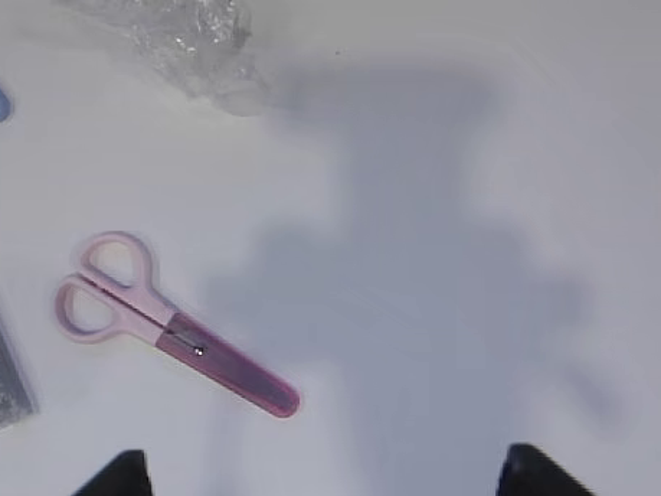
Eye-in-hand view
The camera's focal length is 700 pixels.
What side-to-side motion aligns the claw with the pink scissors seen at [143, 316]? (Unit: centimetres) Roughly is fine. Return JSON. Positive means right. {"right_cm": -8}
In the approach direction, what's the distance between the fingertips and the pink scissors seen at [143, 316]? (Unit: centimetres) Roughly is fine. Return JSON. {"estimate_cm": 19}
